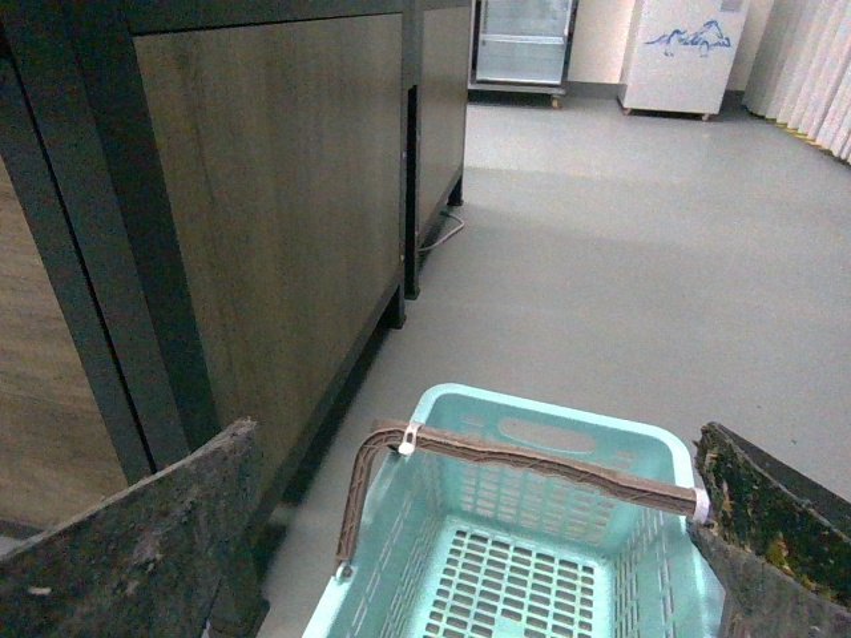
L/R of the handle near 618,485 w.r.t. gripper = right
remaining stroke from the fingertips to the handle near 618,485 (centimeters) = 17.9
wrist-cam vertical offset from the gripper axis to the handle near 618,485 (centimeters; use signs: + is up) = -20.5
